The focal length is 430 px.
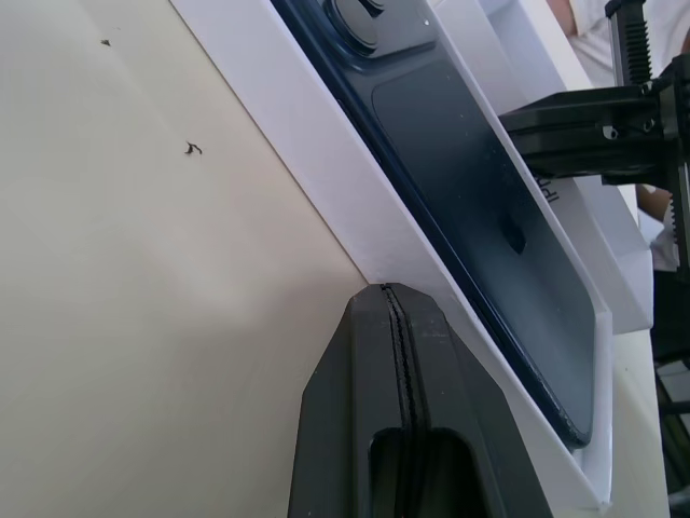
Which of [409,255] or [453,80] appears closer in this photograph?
[409,255]

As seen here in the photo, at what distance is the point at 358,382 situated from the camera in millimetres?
63

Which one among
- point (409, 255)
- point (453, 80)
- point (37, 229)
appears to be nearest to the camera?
point (37, 229)

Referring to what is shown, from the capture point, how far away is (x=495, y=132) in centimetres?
14.8

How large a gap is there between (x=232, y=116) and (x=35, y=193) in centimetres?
4.8

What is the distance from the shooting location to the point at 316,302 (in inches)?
3.98

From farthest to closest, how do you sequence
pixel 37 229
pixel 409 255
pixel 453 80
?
pixel 453 80, pixel 409 255, pixel 37 229

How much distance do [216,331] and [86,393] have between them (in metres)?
0.024

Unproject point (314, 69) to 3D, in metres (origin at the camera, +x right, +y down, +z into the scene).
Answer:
(-0.006, -0.041, 0.090)

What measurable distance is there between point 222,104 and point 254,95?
0.010 metres

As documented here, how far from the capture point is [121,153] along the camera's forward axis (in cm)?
8.6

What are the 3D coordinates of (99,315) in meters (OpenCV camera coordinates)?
(-0.042, 0.009, 0.072)

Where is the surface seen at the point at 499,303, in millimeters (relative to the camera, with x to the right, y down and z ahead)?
(36, 10, 99)

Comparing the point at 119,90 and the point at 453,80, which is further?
the point at 453,80

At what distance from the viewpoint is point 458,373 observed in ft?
0.214

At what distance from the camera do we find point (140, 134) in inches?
3.56

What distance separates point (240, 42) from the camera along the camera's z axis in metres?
0.095

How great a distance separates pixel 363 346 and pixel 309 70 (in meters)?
0.059

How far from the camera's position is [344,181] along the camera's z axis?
0.094 metres

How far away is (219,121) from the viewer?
0.336 feet

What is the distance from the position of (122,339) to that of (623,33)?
0.195 metres

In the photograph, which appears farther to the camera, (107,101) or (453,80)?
(453,80)

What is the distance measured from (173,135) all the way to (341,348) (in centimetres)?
6.1
